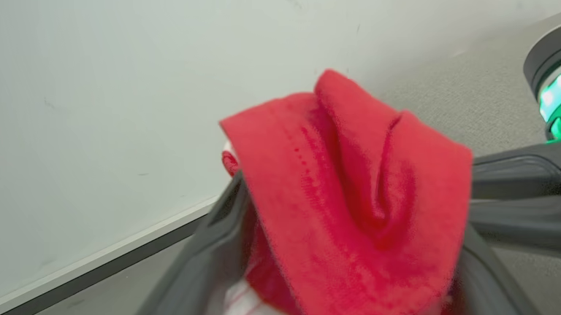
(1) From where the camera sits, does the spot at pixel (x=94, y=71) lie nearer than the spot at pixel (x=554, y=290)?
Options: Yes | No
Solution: No
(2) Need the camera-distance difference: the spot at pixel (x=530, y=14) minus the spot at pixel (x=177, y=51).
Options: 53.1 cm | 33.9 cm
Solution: 53.1 cm
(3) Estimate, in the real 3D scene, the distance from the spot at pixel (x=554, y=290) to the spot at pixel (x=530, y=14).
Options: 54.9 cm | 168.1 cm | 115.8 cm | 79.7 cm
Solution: 115.8 cm
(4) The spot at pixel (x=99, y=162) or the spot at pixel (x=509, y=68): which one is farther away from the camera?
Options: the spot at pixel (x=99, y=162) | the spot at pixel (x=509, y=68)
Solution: the spot at pixel (x=99, y=162)
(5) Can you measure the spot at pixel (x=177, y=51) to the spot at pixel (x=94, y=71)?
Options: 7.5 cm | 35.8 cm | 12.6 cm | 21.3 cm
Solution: 12.6 cm
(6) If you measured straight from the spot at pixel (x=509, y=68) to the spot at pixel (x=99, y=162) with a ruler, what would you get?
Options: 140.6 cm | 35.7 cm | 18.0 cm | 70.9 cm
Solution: 70.9 cm
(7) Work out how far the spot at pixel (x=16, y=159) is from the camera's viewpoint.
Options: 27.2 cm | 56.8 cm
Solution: 56.8 cm
